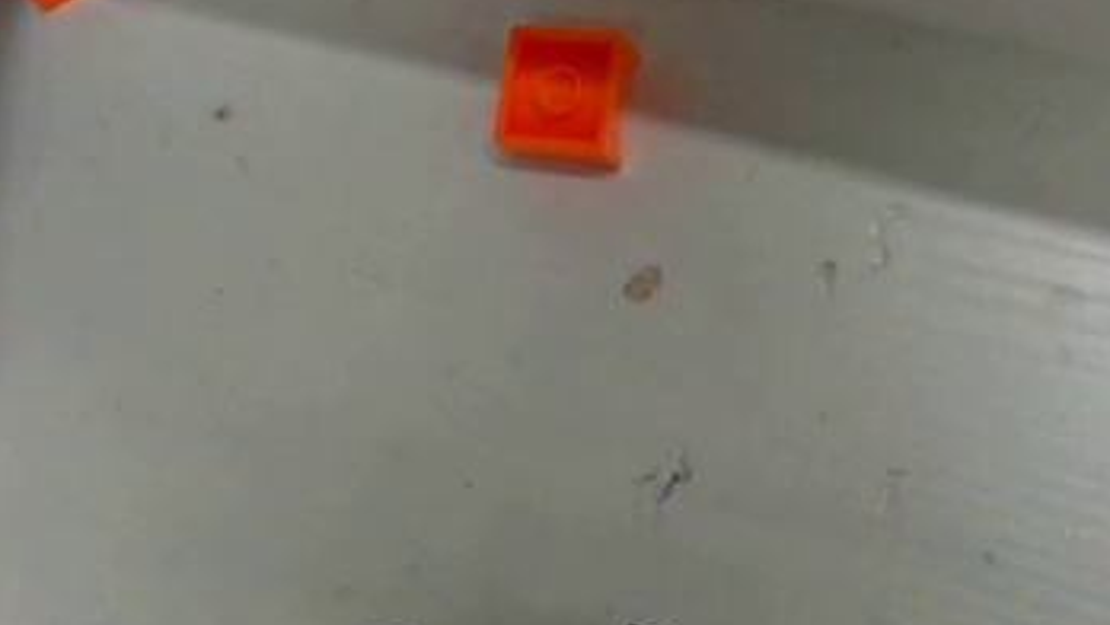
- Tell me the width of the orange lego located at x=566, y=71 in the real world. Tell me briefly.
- roughly 16 millimeters
